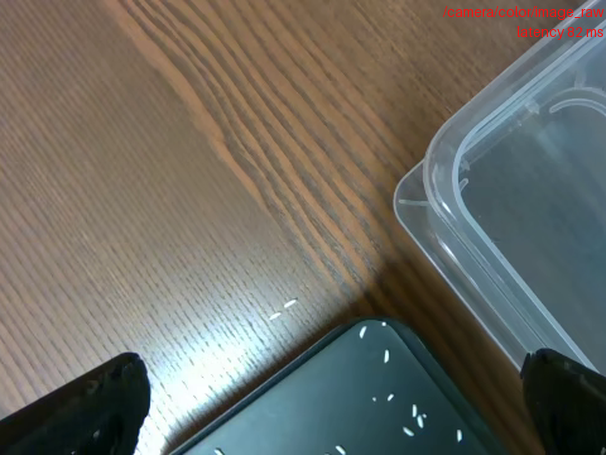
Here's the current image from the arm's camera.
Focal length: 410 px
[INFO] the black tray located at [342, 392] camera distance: 217mm.
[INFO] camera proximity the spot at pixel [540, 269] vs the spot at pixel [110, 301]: The spot at pixel [540, 269].
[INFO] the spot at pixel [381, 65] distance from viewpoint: 226mm.
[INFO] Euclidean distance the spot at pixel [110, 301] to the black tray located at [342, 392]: 142mm.
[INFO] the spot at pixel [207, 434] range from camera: 228mm.
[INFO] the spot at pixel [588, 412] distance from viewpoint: 67mm.
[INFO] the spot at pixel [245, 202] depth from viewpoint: 234mm.
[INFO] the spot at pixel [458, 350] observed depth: 212mm.
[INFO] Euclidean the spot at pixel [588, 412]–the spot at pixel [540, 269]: 160mm.
